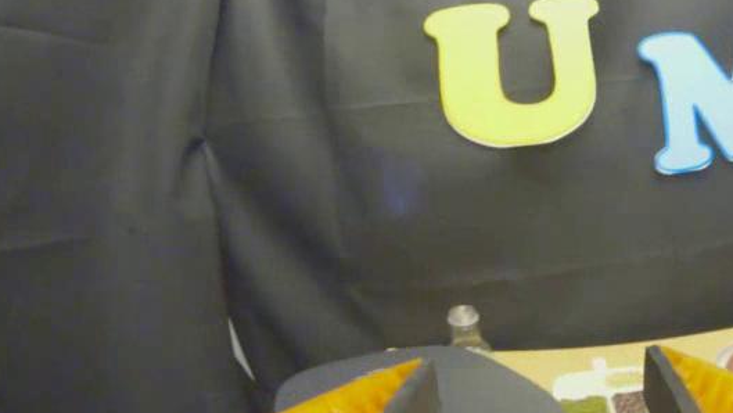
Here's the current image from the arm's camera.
Q1. In this picture, how far from the camera is the point at column 624, row 340? Answer in a sentence.
A1. The photo places the point at column 624, row 340 at a depth of 30.8 inches.

Q2. The point at column 489, row 191 is how far from the camera? Answer in a sentence.
A2. The z-distance from the camera to the point at column 489, row 191 is 32.8 inches.

Q3. The point at column 219, row 151 nearer to the lens than the point at column 452, row 236? True or false?
A3. False

Q4. How far from the camera would you say the point at column 499, row 99 is? Answer in a sentence.
A4. In camera coordinates, the point at column 499, row 99 has a depth of 31.8 inches.

Q5. What's the depth to the point at column 491, row 312? Answer in a sentence.
A5. The point at column 491, row 312 has a depth from the camera of 34.1 inches.

Q6. Determine whether the point at column 592, row 211 is located at a distance greater than 20 inches from the camera. True or false?
A6. True

Q7. Could you work out the distance between the point at column 592, row 211 and the point at column 219, row 151? Answer in a sentence.
A7. Measured in 3D, the distance from the point at column 592, row 211 to the point at column 219, row 151 is 33.0 inches.

